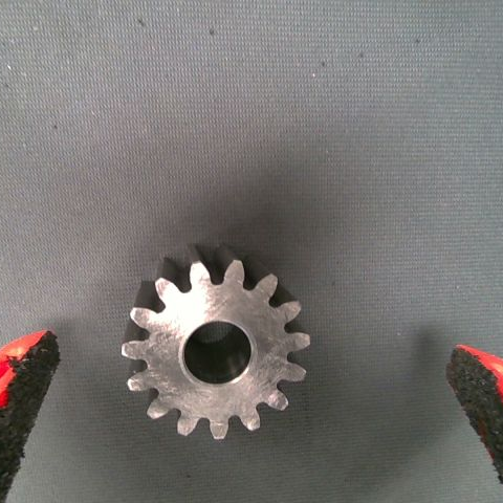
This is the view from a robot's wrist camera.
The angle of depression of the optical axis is 75 deg.
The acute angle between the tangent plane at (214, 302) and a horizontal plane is 3 deg.
